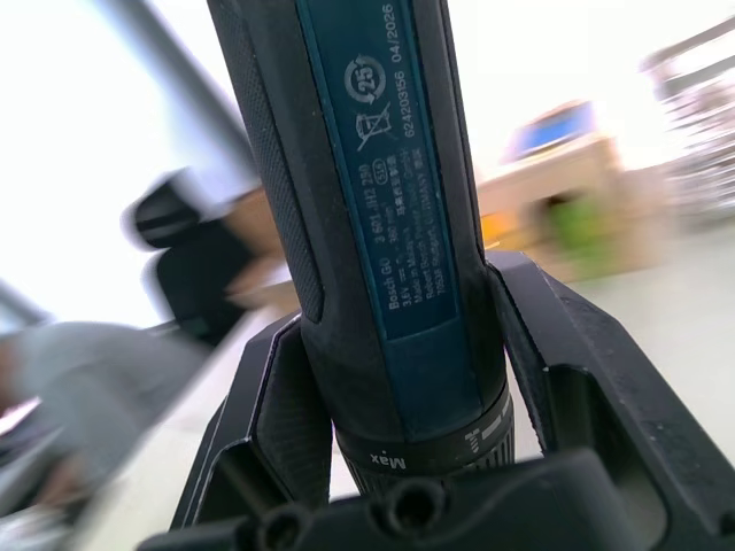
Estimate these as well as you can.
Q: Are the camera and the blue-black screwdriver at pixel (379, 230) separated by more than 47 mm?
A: Yes.
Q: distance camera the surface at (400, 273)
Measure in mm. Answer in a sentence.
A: Looking through the camera, the surface at (400, 273) is about 66 mm away.
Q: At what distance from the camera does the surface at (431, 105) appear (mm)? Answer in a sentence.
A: In this image, the depth of the surface at (431, 105) is roughly 61 mm.
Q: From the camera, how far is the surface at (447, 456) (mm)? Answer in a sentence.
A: Seen from the camera, the surface at (447, 456) lies at a depth of 80 mm.
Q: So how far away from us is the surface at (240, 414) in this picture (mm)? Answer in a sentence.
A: The distance between the camera and the surface at (240, 414) comes out to 64 mm.
